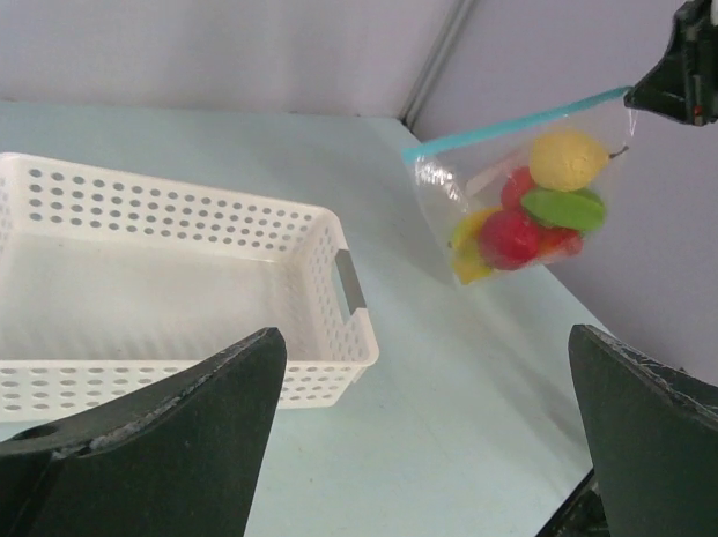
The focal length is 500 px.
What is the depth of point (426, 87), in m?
1.028
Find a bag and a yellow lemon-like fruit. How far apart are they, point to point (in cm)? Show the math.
Bag: pixel (513, 179), depth ≈ 54.3 cm
Yellow lemon-like fruit: pixel (571, 156), depth ≈ 51.8 cm
Gap in the image plane ≈ 6.0 cm
Depth gap = 54.3 - 51.8 = 2.5 cm
Straight-line distance = √(gap in the image plane² + depth gap²) = √(6.0² + 2.5²) = 6.5 cm
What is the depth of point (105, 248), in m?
0.475
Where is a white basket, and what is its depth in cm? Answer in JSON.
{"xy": [115, 270], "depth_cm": 46.3}
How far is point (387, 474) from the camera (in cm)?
45.2
